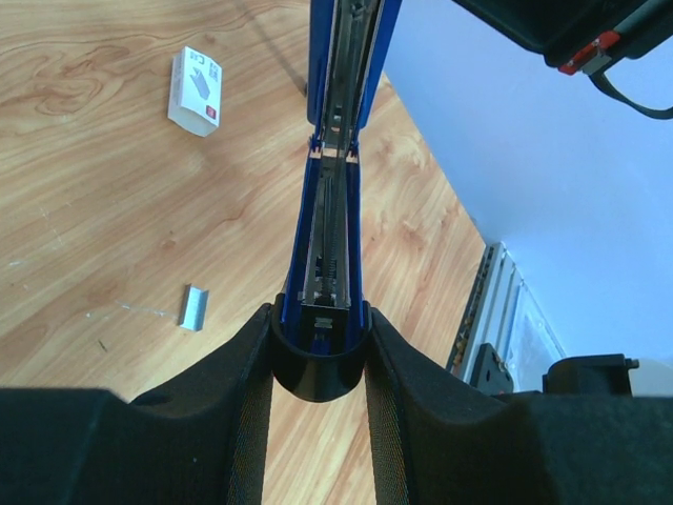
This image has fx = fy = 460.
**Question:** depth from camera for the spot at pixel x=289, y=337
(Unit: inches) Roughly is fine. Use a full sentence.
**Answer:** The distance between the lens and the spot at pixel x=289, y=337 is 5 inches.

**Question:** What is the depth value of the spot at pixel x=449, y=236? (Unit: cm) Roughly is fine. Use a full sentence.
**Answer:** The camera sees the spot at pixel x=449, y=236 at a depth of 57 centimetres.

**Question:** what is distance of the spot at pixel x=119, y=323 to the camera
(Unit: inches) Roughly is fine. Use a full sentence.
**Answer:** The spot at pixel x=119, y=323 has a depth from the camera of 9 inches.

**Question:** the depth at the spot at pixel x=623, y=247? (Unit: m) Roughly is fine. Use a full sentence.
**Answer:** The depth of the spot at pixel x=623, y=247 is 0.63 metres.

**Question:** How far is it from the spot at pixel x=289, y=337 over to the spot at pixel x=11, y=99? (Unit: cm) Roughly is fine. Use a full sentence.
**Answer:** A string stretched from the spot at pixel x=289, y=337 to the spot at pixel x=11, y=99 would measure 21 centimetres.

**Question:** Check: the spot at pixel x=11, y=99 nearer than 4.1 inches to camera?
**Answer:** nope

